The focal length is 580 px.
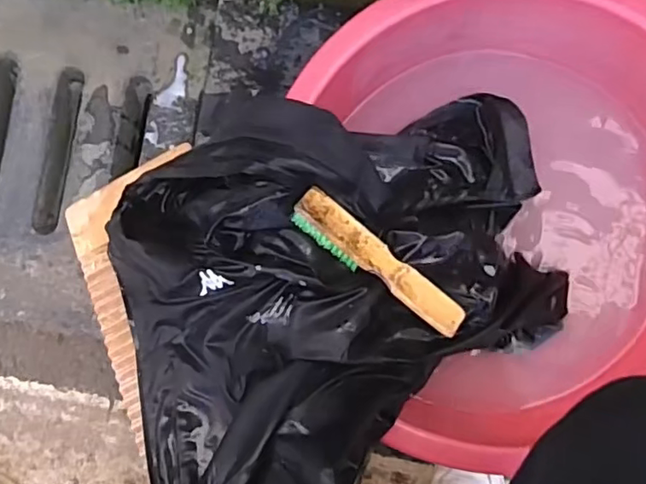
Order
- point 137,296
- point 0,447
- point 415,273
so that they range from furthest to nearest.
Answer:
1. point 0,447
2. point 137,296
3. point 415,273

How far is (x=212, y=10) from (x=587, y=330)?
0.655 m

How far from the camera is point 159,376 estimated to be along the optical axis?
64.5cm

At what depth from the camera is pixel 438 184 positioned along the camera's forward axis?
2.159 feet

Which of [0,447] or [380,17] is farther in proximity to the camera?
[0,447]

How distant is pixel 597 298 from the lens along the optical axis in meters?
0.718

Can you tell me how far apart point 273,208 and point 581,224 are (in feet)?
1.283

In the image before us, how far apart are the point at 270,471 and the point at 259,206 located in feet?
0.881

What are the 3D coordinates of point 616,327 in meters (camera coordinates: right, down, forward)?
(0.349, 0.105, 0.704)

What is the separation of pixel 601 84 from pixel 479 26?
6.30 inches

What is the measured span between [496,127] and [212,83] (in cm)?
38.5

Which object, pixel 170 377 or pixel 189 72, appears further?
pixel 189 72

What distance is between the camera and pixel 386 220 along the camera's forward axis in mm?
637

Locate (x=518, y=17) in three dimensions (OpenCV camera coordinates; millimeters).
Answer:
(232, -265, 733)

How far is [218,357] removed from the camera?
2.033 feet

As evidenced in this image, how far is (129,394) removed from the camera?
65.1cm

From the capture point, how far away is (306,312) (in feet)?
1.940

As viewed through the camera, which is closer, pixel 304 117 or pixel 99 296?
pixel 304 117

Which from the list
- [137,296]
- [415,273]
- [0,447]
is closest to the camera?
[415,273]

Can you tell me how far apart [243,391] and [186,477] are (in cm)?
10.9

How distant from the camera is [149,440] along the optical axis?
0.614 m

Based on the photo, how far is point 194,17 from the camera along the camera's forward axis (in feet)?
2.766

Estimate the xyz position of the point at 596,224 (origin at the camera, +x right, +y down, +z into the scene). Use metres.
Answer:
(0.331, -0.018, 0.726)
